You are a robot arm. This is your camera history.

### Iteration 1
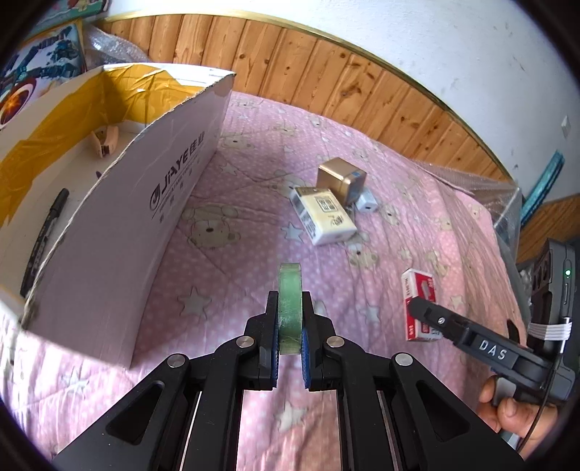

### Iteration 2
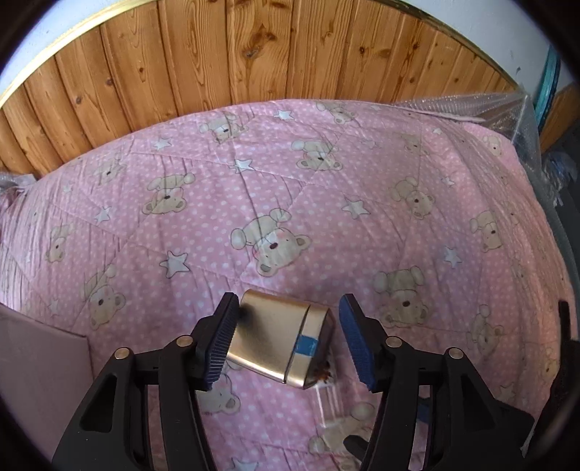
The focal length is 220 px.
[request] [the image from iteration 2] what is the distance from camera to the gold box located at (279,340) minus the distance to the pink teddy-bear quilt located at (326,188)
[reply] Around -11.8 centimetres
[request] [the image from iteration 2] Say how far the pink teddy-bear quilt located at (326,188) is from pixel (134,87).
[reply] Around 32.2 centimetres
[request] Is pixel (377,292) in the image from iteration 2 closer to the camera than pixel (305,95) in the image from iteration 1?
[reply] Yes
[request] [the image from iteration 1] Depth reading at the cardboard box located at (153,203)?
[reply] Around 12.4 centimetres
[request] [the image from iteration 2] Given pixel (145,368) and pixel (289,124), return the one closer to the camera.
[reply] Pixel (145,368)
